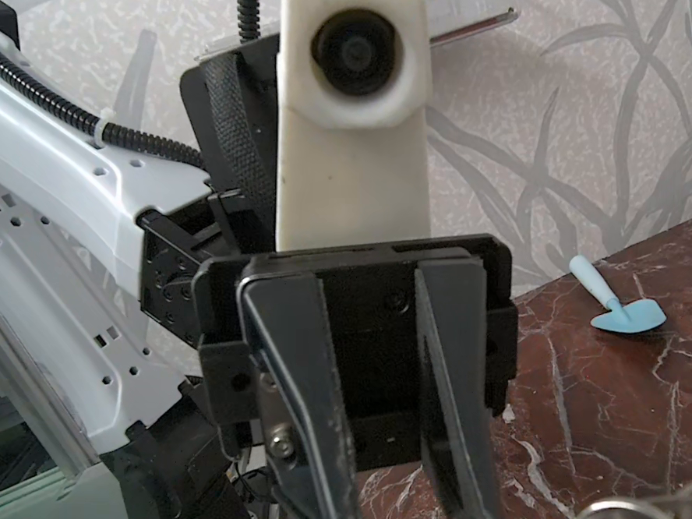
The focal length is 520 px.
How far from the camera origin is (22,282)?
0.387 metres

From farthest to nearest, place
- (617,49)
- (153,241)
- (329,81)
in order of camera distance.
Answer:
(617,49) → (153,241) → (329,81)

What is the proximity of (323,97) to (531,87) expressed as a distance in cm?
66.7

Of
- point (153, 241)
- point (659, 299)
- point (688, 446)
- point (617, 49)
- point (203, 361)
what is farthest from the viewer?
point (617, 49)

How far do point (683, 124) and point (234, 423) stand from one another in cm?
82.2

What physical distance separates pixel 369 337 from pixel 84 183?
203mm

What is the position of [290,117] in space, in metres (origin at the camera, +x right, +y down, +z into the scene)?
(-0.013, -0.035, 0.150)

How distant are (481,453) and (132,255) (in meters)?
0.229

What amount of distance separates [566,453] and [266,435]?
0.340 metres

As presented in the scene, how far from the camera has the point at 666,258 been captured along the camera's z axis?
2.044 feet

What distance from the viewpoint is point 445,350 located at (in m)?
0.131

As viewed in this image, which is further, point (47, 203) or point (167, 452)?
point (167, 452)

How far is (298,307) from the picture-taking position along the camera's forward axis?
5.64 inches

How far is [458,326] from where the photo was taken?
0.136 meters

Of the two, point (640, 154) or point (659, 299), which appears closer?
point (659, 299)

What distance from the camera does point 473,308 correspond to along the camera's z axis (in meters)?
0.141

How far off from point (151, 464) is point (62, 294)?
0.125m

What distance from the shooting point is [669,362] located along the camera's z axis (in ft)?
1.479

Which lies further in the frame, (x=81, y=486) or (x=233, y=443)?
(x=81, y=486)

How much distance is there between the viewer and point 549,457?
0.417 metres

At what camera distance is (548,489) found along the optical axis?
0.386 meters

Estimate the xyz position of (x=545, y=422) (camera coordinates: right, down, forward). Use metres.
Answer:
(0.185, 0.143, 0.456)

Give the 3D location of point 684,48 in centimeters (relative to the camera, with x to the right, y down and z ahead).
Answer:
(49.4, -28.8, 71.5)
